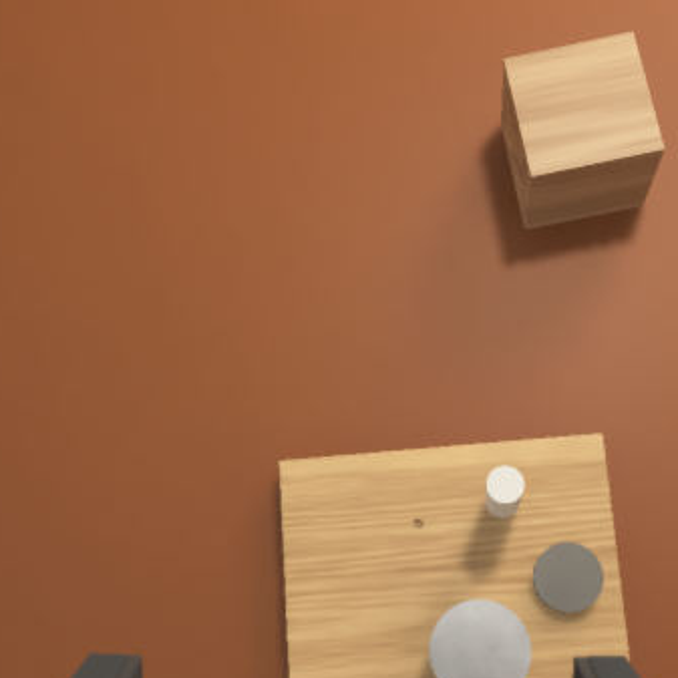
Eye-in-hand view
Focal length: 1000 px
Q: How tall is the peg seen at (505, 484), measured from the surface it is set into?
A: ~4 centimeters
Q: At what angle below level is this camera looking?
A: ~71°
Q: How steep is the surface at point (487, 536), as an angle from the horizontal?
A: ~0°
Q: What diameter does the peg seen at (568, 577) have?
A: ~3 centimeters
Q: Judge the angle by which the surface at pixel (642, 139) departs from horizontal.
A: ~0°
